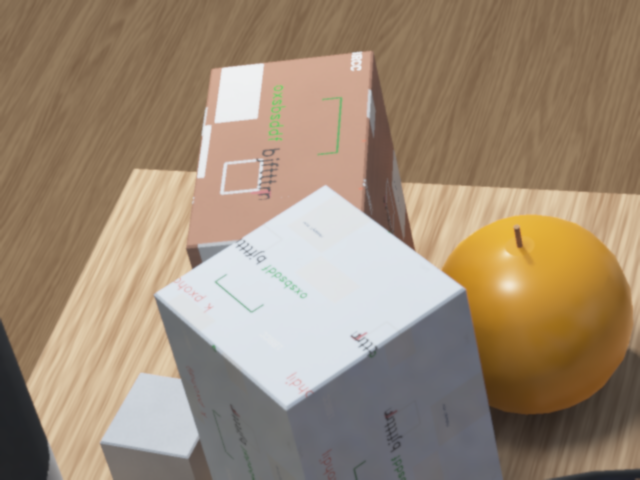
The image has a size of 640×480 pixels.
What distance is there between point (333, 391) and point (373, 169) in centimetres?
15.6

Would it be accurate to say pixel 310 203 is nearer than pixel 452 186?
Yes

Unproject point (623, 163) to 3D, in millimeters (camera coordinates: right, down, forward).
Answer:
(271, -68, 2042)

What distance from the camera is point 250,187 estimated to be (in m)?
0.809

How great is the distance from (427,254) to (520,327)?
0.138m

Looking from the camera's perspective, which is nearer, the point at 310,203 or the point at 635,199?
the point at 310,203

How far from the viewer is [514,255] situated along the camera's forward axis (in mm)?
888

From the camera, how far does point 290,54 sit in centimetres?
225.3

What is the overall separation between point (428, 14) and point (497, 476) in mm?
1534

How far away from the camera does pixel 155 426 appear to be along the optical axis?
90.5 cm

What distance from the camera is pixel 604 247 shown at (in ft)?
2.967

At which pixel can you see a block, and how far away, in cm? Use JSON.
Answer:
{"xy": [155, 434], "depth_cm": 90.2}

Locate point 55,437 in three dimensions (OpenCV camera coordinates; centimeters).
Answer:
(-11.2, 8.4, 96.7)

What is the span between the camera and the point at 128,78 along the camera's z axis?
2.273 meters

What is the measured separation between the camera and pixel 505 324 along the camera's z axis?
0.879 m

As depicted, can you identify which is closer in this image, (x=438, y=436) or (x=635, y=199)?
(x=438, y=436)

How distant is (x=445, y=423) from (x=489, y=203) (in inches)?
12.29

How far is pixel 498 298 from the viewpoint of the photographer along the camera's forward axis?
0.881m
